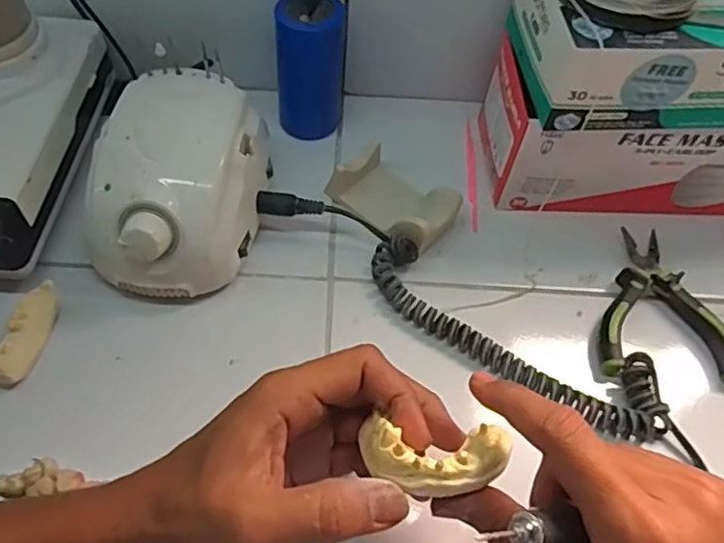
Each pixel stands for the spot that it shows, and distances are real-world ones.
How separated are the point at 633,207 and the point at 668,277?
61mm

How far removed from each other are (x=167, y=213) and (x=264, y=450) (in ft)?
0.534

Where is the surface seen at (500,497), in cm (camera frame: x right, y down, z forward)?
(6.0, 9.9, 27.2)

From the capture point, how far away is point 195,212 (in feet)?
1.218

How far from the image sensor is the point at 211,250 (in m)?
0.377

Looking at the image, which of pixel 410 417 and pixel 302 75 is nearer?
pixel 410 417

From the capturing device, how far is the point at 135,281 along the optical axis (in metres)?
0.382

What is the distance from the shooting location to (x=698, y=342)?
0.411m

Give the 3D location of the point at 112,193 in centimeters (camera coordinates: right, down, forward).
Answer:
(-15.3, -4.8, 36.5)

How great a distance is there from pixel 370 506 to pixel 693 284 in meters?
0.303

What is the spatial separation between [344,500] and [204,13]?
0.524 meters

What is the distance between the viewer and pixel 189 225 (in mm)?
371

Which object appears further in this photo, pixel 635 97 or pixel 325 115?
pixel 325 115

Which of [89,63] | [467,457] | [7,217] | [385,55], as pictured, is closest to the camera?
[467,457]

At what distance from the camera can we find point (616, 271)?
436 mm

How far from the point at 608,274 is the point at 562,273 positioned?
1.26 inches

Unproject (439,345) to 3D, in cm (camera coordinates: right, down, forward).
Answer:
(5.0, 4.8, 40.1)

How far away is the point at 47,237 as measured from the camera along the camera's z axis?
1.314ft

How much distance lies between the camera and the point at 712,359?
0.402 m

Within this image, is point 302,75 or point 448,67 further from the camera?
point 448,67

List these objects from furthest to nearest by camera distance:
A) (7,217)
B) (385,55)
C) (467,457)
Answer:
(385,55) → (7,217) → (467,457)

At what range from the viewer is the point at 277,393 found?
0.279m

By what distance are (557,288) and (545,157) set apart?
0.089 meters
